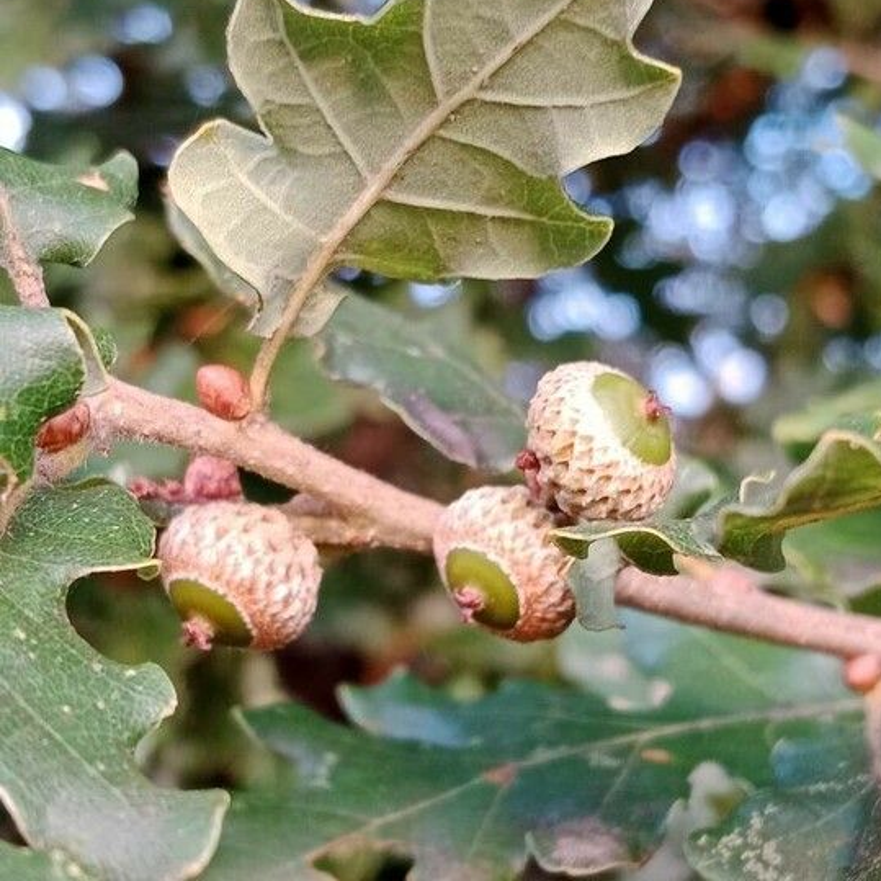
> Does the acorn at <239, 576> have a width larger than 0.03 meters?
Nope
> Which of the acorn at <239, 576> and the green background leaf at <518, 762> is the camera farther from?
green background leaf
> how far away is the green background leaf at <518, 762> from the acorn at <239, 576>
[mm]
57
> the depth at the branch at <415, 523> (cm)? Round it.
20
